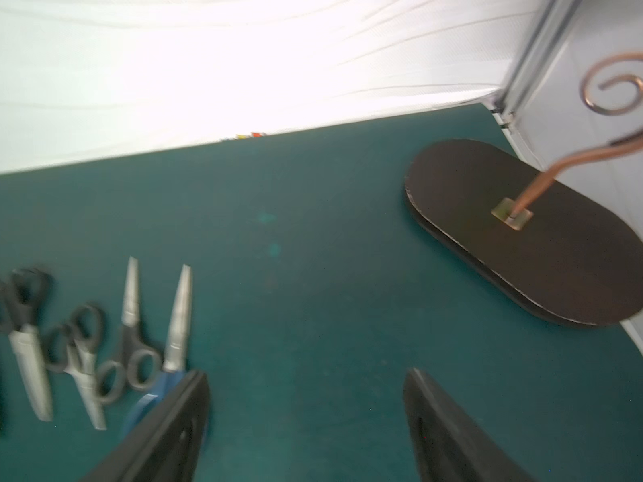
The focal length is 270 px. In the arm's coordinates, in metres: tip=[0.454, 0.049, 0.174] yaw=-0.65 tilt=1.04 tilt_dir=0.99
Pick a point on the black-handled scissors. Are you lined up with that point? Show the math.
Black-handled scissors: at (74, 362)
Going straight down, the gripper lands at: (318, 410)
Gap right in the picture ≈ -0.241 m
Gap up in the picture ≈ 0.038 m
Picture right, in the arm's axes = (cos(yaw), sin(yaw)) = (cos(-0.65), sin(-0.65)) = (0.796, -0.605)
Picture up, in the arm's axes = (-sin(yaw), cos(yaw)) = (0.605, 0.796)
Move = gap right × picture right + gap up × picture up = -0.241 × (0.796, -0.605) + 0.038 × (0.605, 0.796) = (-0.169, 0.176) m
Target = tip + move = (0.454, 0.049) + (-0.169, 0.176) = (0.285, 0.225) m
Length of the move = √((-0.169)² + 0.176²) = 0.244 m
Lined up (within 0.02 m)? 0.244 ≥ 0.02, so no
